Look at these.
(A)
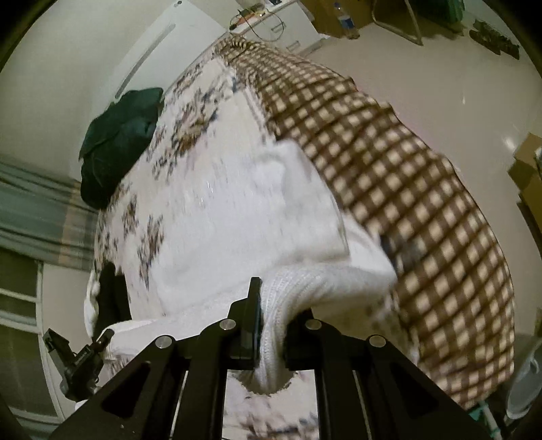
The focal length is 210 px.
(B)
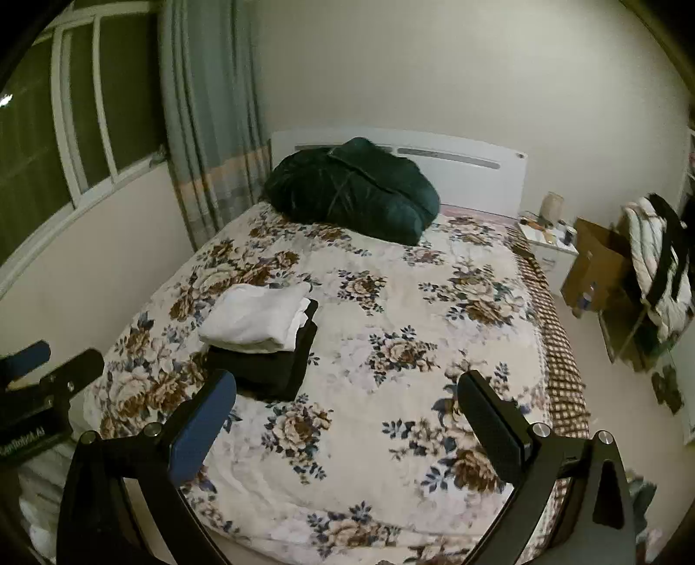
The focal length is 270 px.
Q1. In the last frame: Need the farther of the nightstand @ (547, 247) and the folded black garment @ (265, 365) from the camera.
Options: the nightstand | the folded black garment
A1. the nightstand

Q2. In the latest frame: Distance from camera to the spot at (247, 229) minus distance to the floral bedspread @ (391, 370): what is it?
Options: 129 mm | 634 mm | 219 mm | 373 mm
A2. 634 mm

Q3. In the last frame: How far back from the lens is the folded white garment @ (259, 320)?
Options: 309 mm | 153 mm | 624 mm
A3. 624 mm

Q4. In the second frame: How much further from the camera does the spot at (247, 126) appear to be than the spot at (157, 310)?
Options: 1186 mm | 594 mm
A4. 594 mm

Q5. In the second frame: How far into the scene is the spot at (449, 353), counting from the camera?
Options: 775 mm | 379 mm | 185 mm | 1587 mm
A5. 775 mm

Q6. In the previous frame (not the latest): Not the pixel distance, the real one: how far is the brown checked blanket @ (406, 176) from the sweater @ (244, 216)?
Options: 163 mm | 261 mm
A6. 261 mm

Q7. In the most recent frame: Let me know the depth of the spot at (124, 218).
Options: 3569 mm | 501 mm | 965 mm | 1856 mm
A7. 965 mm

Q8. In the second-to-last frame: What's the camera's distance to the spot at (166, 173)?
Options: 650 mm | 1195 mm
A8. 650 mm

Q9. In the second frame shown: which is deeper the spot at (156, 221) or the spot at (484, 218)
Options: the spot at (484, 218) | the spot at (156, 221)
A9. the spot at (484, 218)

